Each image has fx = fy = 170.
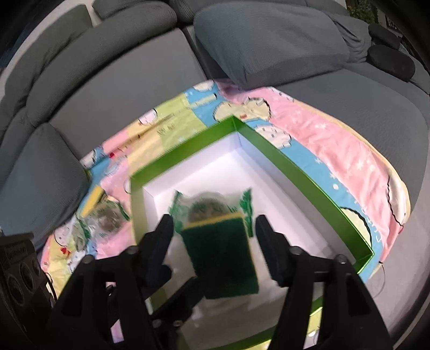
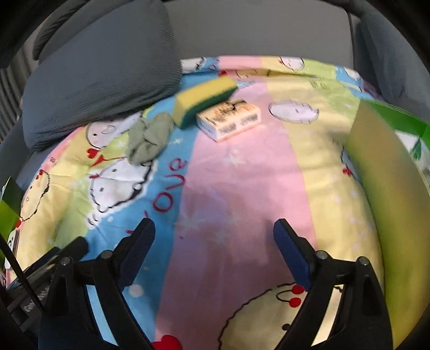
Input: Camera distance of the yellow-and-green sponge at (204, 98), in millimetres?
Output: 191 millimetres
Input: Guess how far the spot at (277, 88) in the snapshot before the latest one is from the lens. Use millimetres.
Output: 443 millimetres
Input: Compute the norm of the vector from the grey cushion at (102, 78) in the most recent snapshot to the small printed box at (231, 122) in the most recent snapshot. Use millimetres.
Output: 308 millimetres
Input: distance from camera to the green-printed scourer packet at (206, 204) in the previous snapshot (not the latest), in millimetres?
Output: 193 millimetres
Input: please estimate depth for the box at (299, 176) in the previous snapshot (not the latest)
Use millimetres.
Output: 164 millimetres
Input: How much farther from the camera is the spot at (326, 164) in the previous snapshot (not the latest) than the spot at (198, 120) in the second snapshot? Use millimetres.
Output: 33 millimetres
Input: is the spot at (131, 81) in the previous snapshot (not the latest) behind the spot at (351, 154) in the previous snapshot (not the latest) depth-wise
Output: yep
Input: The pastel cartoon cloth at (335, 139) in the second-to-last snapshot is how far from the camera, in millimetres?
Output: 260 millimetres
